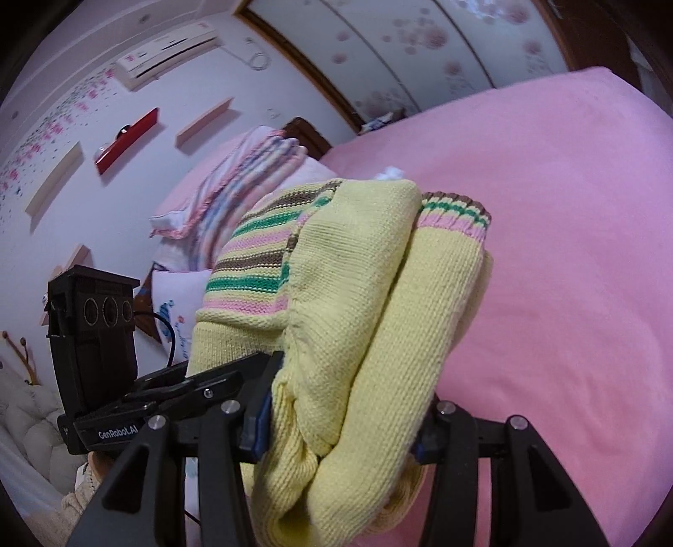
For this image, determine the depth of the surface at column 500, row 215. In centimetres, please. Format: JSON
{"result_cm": 43.8}
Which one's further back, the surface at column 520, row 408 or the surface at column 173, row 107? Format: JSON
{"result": "surface at column 173, row 107"}
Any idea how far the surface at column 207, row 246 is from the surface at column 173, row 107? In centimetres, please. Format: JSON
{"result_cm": 128.5}
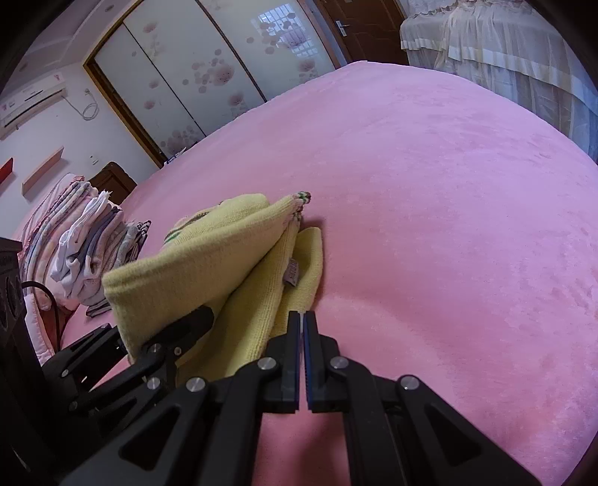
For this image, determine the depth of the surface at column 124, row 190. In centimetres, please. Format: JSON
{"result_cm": 149.6}
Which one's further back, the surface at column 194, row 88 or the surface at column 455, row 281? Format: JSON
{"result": "surface at column 194, row 88"}
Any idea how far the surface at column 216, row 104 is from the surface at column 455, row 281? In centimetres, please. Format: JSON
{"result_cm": 232.2}
